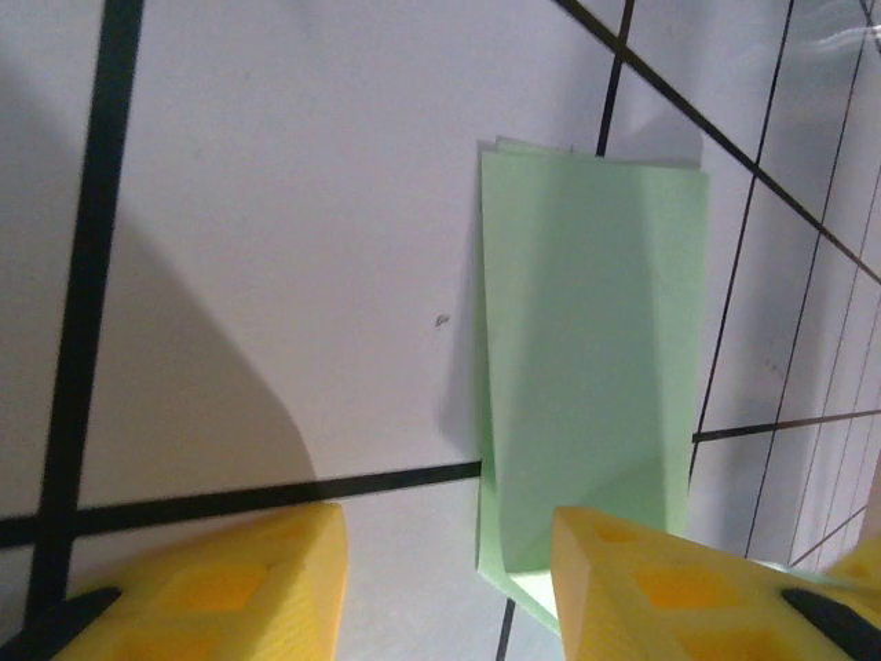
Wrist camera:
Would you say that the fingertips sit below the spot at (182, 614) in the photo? no
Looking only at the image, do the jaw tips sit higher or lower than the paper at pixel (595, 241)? lower
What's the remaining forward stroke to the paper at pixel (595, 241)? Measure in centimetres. about 6.1 centimeters
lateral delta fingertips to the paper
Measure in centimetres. 3.7 centimeters to the right
